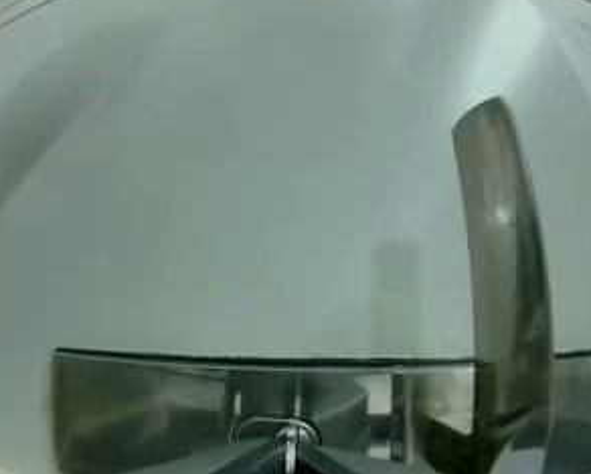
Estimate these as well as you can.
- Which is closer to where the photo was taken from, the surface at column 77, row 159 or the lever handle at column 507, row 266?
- the lever handle at column 507, row 266
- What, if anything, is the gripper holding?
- The gripper doesn't appear to be holding anything.
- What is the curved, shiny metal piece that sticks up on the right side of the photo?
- A metal handle
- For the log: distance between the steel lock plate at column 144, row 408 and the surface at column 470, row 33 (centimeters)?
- 34.7 cm
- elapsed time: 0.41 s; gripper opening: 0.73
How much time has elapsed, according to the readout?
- 0.41 s
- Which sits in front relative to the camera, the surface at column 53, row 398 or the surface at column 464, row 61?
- the surface at column 53, row 398
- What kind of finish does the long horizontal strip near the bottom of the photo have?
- Shiny, reflective metal
